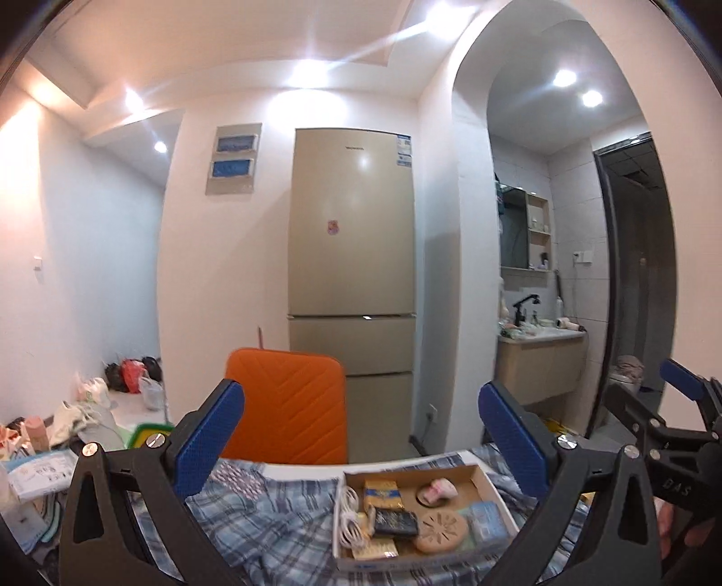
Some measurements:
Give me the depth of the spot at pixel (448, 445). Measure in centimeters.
Roughly 127.6 cm
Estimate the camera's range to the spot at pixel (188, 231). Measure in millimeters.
Roughly 1406 mm
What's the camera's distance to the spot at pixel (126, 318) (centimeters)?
Roughly 225.2 cm
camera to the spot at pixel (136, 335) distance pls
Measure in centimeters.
Roughly 239.7 cm
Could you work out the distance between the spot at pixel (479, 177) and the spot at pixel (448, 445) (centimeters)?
Roughly 140.2 cm
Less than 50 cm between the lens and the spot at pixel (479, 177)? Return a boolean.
False
